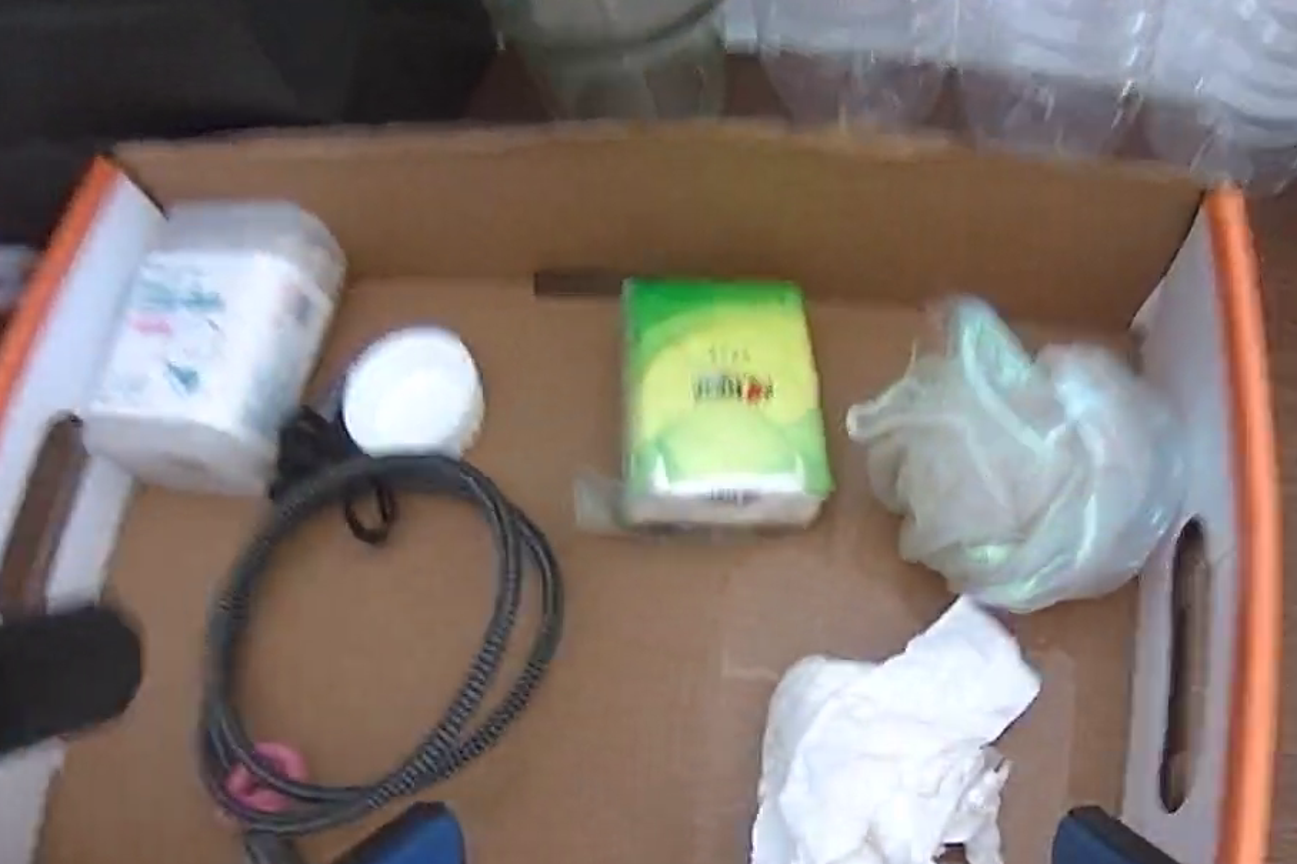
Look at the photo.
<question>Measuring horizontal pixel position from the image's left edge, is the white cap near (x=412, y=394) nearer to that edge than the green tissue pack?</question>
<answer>Yes.</answer>
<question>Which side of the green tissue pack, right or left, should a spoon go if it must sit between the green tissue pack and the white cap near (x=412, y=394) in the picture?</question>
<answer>Left.</answer>
